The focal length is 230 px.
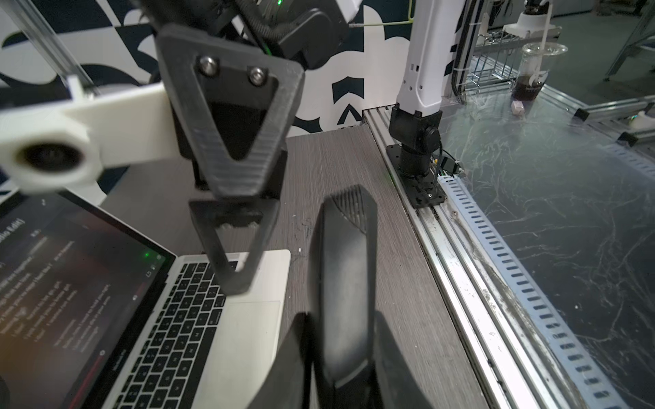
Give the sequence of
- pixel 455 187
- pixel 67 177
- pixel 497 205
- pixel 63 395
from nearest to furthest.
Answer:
pixel 67 177
pixel 63 395
pixel 497 205
pixel 455 187

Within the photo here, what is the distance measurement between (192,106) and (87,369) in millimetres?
384

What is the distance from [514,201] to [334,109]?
52.4cm

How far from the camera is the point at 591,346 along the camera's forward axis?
0.900ft

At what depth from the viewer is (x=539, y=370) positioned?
0.870 feet

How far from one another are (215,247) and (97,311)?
0.981 feet

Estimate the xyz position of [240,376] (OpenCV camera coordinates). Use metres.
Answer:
(-0.117, 0.213, 0.288)

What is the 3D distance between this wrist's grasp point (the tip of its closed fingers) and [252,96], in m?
0.108

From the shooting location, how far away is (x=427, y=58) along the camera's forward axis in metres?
0.335

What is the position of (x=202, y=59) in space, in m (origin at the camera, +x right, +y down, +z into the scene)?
(-0.059, -0.058, 0.103)

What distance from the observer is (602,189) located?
420 mm

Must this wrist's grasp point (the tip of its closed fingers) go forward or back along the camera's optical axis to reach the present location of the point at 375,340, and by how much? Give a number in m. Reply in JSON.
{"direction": "back", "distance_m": 0.022}

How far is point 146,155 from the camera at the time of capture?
0.138 meters

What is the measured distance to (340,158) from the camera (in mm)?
582

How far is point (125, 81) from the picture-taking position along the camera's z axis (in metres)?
0.606

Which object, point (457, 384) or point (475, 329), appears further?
point (475, 329)

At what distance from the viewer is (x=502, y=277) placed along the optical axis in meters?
0.338

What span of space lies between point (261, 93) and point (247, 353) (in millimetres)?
318

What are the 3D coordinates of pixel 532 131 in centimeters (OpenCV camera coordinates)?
(48.3, -14.9, 55.6)

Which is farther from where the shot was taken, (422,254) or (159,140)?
(422,254)

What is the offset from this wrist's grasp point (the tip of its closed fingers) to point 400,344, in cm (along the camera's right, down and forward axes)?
(8.7, 13.0, 20.4)

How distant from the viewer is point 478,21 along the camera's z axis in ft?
1.955

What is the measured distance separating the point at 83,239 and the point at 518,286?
0.605 metres

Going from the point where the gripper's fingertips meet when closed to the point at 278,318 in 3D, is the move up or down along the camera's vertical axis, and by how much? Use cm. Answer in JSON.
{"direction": "down", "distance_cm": 11.3}

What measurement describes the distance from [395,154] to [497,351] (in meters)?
0.385

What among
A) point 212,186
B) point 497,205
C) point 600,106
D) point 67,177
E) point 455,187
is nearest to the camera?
point 212,186

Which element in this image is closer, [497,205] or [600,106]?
[497,205]
